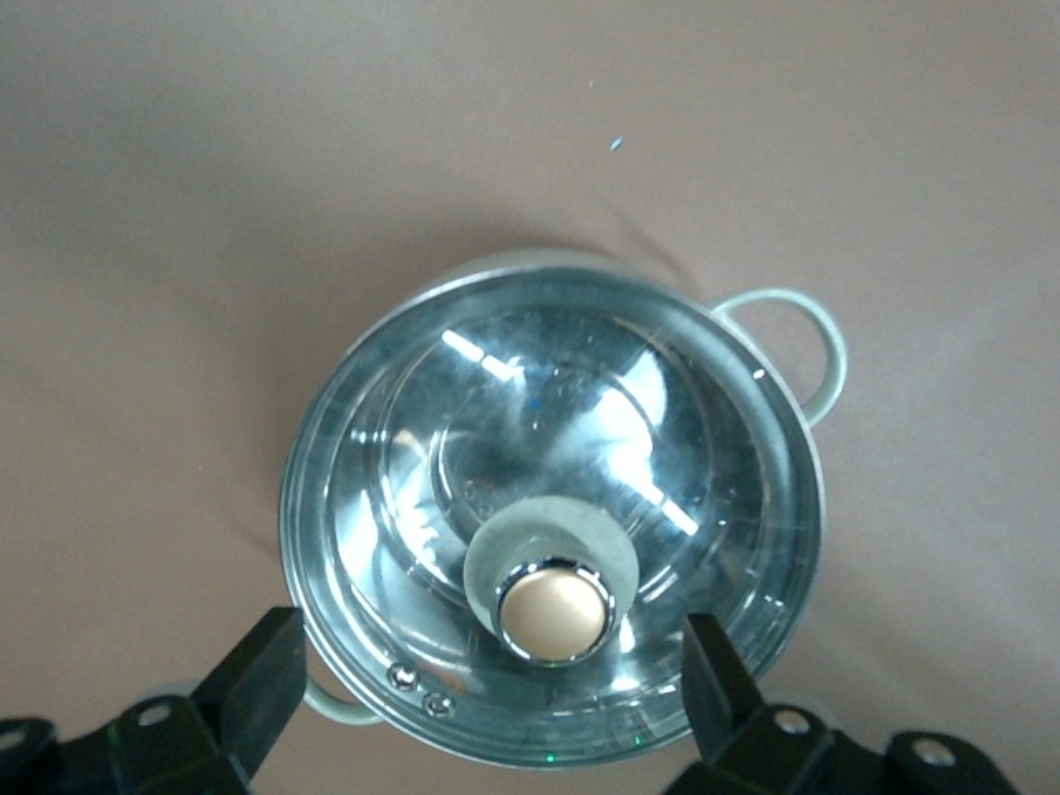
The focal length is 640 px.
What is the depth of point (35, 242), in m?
0.379
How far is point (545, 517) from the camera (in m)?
0.247
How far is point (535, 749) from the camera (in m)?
0.293
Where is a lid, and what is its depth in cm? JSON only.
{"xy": [565, 423], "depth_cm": 36.6}
